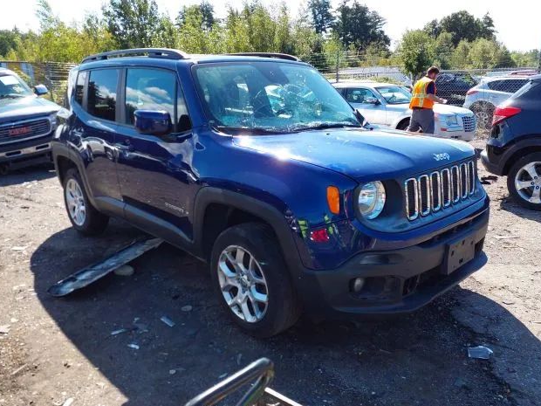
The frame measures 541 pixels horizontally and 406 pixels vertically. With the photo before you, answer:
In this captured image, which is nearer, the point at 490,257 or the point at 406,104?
the point at 490,257

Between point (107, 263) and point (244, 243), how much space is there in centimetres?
185

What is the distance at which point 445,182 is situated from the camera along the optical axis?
10.2 ft

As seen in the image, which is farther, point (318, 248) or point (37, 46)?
point (37, 46)

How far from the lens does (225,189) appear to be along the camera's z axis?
122 inches

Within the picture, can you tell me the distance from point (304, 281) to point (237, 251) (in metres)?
0.58

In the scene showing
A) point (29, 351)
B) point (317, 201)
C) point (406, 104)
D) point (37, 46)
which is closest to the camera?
point (317, 201)

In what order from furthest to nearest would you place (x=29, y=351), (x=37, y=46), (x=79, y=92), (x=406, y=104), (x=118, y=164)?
1. (x=37, y=46)
2. (x=406, y=104)
3. (x=79, y=92)
4. (x=118, y=164)
5. (x=29, y=351)

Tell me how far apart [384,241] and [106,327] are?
220 centimetres

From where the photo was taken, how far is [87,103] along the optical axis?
4.81 m

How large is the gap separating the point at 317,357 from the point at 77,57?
88.9 ft

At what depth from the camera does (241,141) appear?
319 cm

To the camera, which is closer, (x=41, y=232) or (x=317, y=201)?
(x=317, y=201)

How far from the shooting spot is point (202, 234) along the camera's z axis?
3.45 metres

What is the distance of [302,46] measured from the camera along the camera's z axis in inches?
1018

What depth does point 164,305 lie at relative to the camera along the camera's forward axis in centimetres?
386

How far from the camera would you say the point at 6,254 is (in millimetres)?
5065

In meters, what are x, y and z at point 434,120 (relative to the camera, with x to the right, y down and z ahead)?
(3.39, -1.70, 9.77)

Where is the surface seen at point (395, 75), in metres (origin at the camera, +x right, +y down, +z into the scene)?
(7.65, -7.79, 28.81)

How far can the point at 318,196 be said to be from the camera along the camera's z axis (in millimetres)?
2639

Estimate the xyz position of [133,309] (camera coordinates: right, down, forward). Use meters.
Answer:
(-1.11, 0.86, 3.81)

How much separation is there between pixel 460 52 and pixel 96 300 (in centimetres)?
5048

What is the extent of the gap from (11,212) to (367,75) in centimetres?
2150
